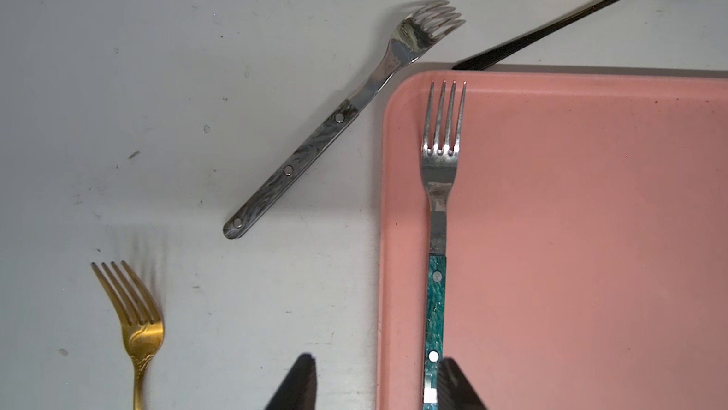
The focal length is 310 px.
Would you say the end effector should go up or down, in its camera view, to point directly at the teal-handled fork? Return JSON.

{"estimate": "up"}

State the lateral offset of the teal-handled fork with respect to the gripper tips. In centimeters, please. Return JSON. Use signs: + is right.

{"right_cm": 3.9}

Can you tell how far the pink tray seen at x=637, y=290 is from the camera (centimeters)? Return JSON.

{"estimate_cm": 20.6}

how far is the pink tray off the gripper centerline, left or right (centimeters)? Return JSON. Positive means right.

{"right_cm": 17.2}

